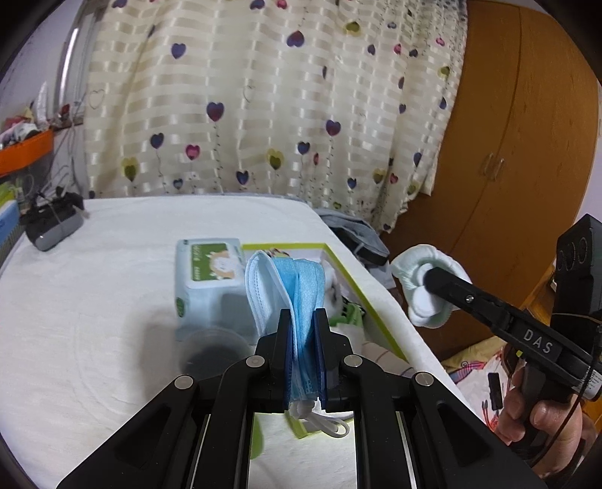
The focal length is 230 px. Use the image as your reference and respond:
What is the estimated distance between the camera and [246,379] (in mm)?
67

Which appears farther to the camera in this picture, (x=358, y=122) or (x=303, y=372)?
(x=358, y=122)

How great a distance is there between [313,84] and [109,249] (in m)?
0.690

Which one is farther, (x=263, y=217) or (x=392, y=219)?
(x=392, y=219)

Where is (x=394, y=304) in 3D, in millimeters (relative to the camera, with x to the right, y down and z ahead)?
(161, 84, 371)

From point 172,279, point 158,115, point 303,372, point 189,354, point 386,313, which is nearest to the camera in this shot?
point 303,372

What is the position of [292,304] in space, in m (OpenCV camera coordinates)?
(-0.004, 0.024, 0.112)

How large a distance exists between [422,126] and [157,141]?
37.64 inches

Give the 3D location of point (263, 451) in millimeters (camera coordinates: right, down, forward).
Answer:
(-34, 184, 158)

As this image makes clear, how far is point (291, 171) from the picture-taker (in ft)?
2.529

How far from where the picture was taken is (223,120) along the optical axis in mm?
576

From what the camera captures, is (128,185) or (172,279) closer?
(172,279)

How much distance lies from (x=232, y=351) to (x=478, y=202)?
0.961 m

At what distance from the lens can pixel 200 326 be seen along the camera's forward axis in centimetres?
20.5

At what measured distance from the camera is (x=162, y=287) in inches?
11.09

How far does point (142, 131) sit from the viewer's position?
453 millimetres

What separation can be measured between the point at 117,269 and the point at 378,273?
732 mm

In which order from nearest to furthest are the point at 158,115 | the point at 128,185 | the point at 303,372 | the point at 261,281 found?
the point at 303,372
the point at 261,281
the point at 158,115
the point at 128,185

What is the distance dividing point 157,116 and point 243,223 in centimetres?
41.4

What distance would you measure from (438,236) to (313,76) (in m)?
0.806

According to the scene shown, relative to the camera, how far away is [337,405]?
0.064m

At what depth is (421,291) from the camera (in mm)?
149

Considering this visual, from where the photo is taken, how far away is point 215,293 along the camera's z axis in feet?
0.727
